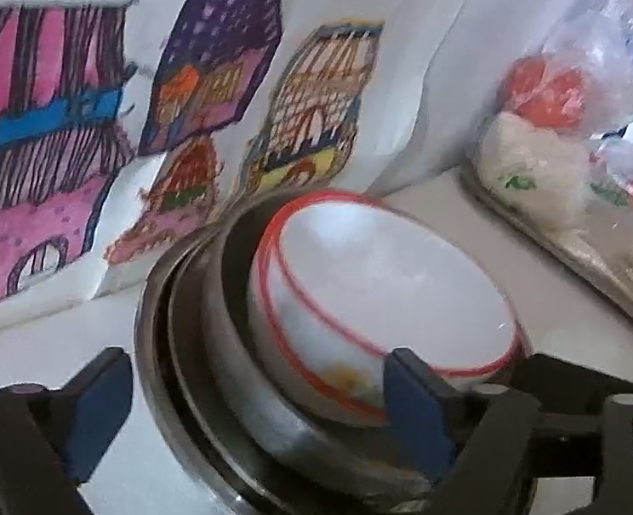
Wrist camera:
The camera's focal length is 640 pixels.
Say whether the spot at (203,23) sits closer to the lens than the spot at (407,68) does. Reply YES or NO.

YES.

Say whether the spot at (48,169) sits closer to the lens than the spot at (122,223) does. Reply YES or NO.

YES.

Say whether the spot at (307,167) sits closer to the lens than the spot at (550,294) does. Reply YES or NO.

YES.

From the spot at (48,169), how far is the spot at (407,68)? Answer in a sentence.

A string stretched from the spot at (48,169) to the spot at (407,68) would measure 8 inches.

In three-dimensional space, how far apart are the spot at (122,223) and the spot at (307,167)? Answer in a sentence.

Taking depth into account, the spot at (122,223) and the spot at (307,167) are 4 inches apart.

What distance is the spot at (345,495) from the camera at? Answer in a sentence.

From the lens, the spot at (345,495) is about 7 inches away.

